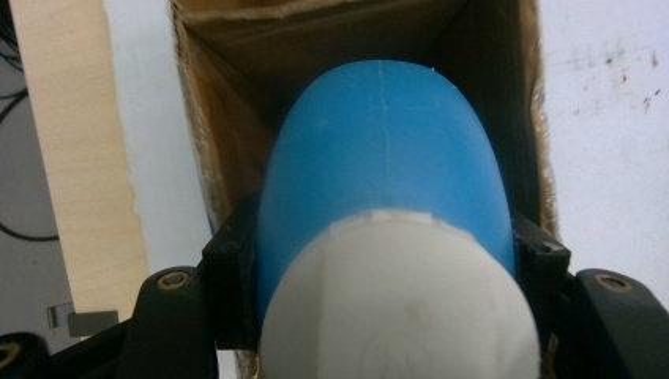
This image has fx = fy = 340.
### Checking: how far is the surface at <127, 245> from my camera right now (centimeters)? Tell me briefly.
Roughly 28.5 cm from the viewpoint.

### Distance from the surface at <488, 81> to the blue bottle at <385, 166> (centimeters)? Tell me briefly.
approx 5.8 cm

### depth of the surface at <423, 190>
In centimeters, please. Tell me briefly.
About 6.8 cm from the camera.

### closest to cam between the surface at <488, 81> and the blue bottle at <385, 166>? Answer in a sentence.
Pretty sure it's the blue bottle at <385, 166>.

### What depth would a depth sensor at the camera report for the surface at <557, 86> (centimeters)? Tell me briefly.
About 25.0 cm.

